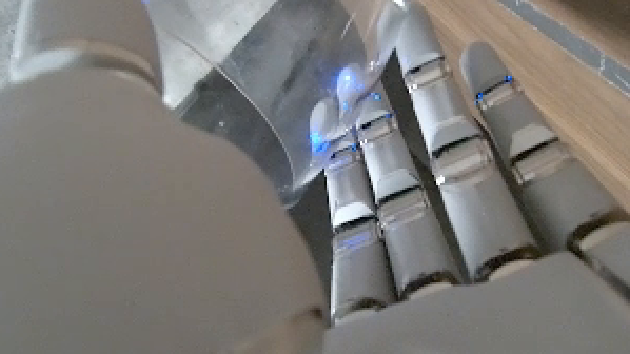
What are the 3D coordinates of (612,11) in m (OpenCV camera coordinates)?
(0.122, -0.062, 0.180)

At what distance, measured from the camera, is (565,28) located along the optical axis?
0.222 m

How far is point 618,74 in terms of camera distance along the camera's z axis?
204mm

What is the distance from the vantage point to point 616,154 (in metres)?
0.259

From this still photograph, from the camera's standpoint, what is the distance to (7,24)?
881mm

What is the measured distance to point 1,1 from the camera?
0.857 metres

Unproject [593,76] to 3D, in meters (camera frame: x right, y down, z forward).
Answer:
(0.143, -0.047, 0.227)

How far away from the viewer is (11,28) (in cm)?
88.7

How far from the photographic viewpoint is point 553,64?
26.2 cm

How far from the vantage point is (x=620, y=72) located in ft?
0.662

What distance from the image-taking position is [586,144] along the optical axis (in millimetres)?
288
